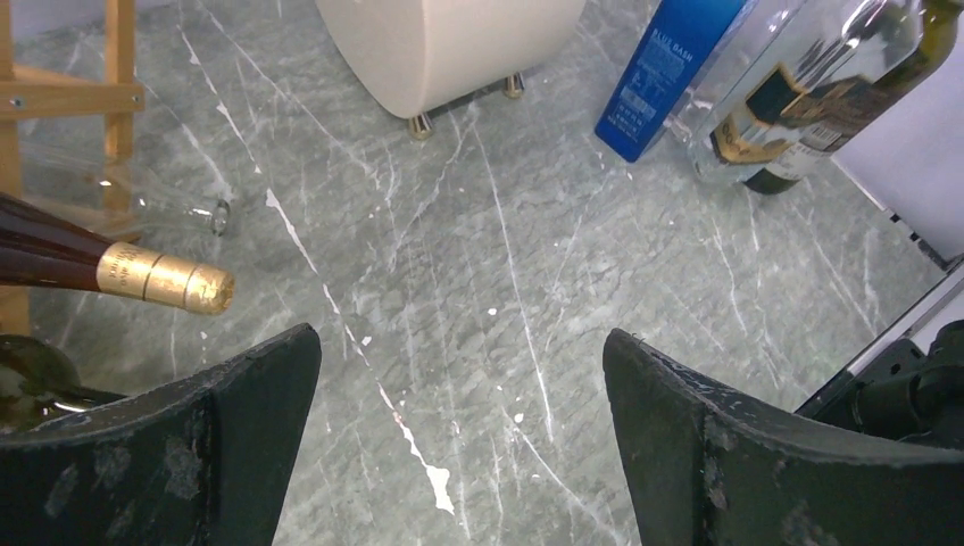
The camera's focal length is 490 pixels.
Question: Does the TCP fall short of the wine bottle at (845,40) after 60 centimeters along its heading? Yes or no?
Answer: no

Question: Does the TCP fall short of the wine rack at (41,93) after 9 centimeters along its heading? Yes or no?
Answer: yes

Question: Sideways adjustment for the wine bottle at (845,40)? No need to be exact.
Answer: 27 centimeters to the right

